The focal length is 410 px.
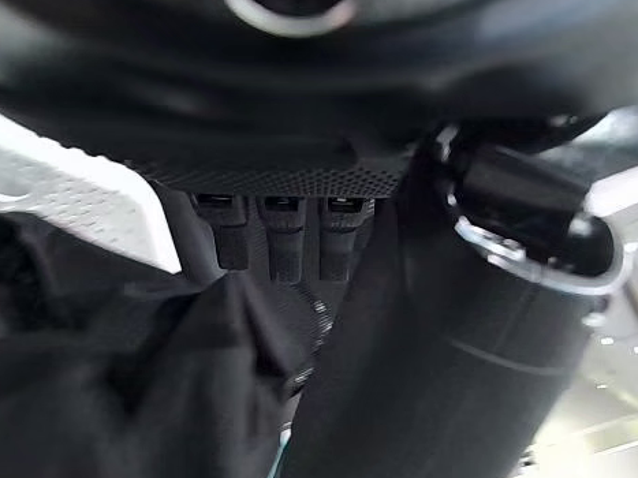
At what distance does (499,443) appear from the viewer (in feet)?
0.197

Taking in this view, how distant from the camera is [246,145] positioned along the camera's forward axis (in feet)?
0.212

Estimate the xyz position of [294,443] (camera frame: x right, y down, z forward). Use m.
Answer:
(-0.005, 0.040, 0.077)

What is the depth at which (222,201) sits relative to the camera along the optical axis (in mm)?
131

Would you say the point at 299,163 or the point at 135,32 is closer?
the point at 135,32

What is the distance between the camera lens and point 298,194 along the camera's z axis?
8.5cm

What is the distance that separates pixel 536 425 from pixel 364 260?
0.121 feet

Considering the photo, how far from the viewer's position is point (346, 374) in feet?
0.218

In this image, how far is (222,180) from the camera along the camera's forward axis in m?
0.081

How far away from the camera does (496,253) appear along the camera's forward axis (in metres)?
0.056

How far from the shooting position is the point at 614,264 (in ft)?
0.178

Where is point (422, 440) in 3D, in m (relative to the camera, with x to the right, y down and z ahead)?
(0.016, 0.031, 0.060)

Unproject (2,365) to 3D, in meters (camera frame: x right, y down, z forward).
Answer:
(-0.144, 0.057, 0.184)

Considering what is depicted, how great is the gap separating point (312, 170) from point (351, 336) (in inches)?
1.15

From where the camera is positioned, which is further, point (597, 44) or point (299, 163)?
point (299, 163)

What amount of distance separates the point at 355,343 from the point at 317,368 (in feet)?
0.041

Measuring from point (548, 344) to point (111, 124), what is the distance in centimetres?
6.8

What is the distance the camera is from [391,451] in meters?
0.062
